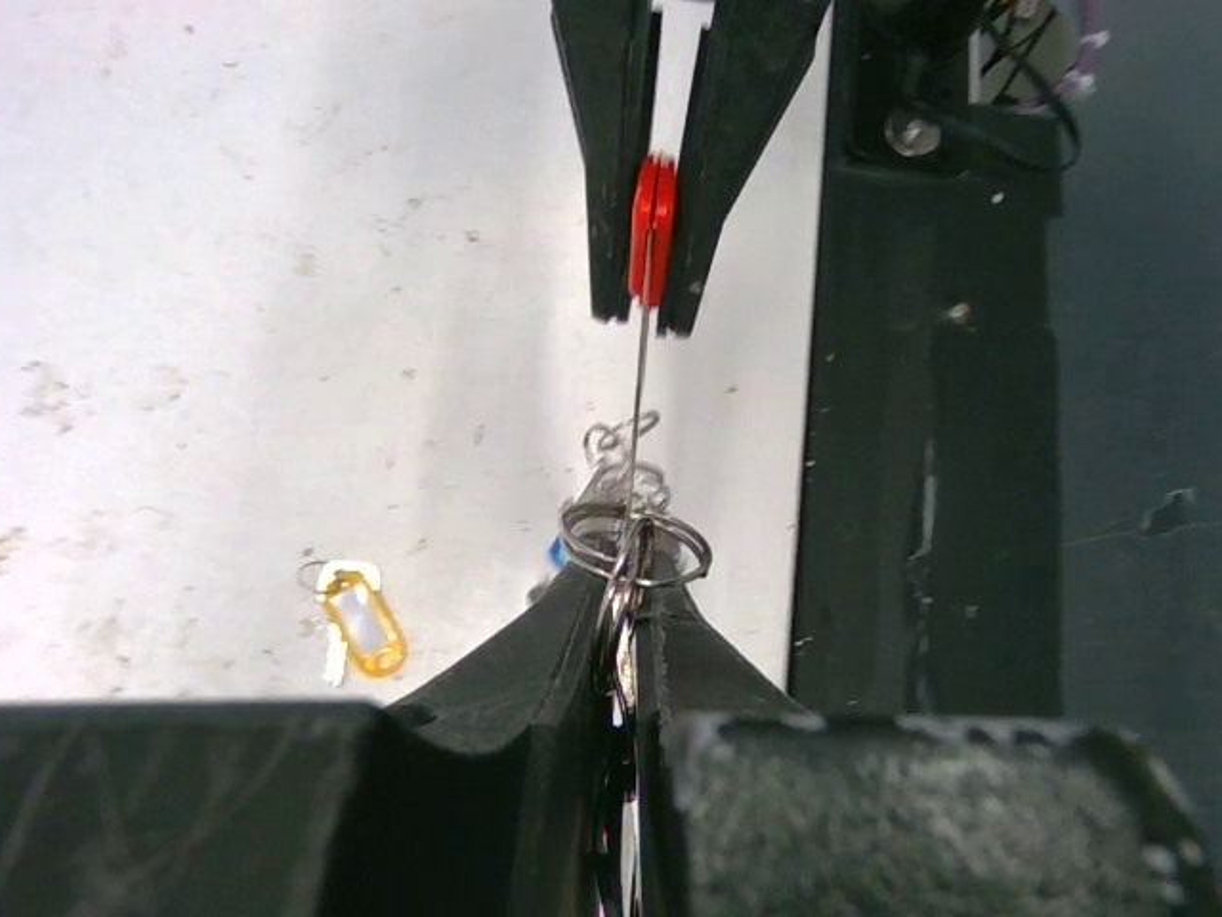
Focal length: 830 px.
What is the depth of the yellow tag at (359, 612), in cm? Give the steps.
True size ≈ 5.2 cm
Edges: (338, 570), (390, 674)
Apparent size = √((390 − 338)² + (674 − 570)²) = 116 px
Depth = focal length × true size / apparent size = 830 × 5.2 / 116 = 37.2 cm
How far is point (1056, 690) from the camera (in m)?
0.40
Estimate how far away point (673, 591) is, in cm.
11.8
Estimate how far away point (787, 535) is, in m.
0.40
